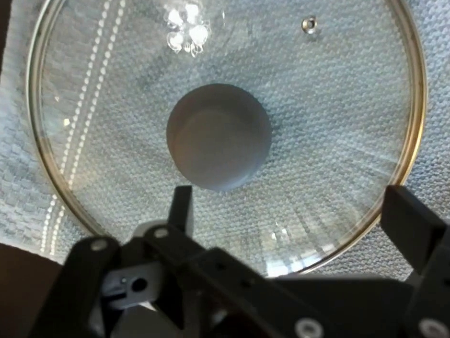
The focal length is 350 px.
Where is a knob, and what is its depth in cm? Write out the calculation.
Pixel: (219, 136)
Endpoints: (180, 172), (255, 98)
Span in pixels = √((255 − 180)² + (172 − 98)²) = 105 px
Physical span ≈ 6.5 cm
Distance from the camera = focal length × physical span ÷ span in pixels = 350 × 6.5 ÷ 105 = 21.7 cm
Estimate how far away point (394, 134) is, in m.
0.242
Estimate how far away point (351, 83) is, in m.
0.233
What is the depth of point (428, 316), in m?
0.072
